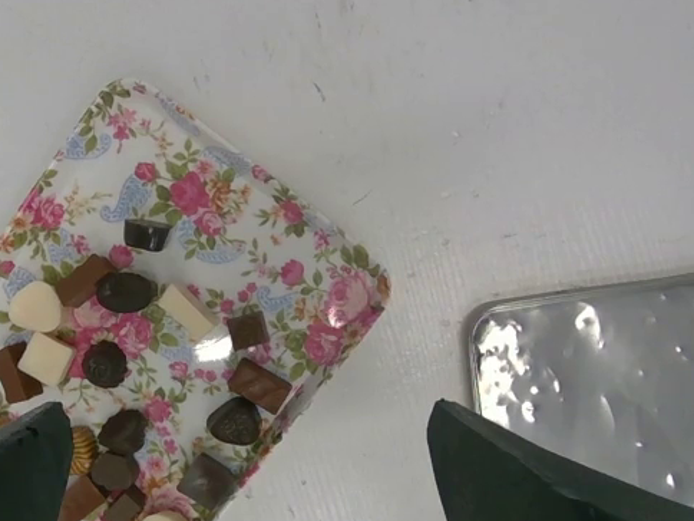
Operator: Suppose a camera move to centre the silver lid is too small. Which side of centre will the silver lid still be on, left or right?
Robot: Right
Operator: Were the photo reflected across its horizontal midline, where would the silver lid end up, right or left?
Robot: Right
